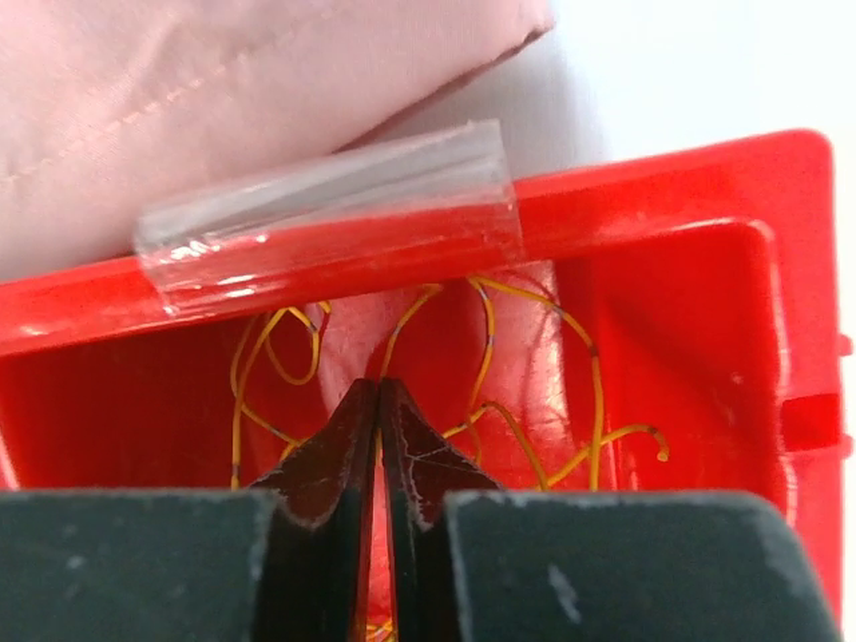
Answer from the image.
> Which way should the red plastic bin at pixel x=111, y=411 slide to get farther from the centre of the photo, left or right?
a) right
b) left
b) left
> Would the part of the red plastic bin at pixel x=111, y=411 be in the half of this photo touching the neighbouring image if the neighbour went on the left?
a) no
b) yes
b) yes
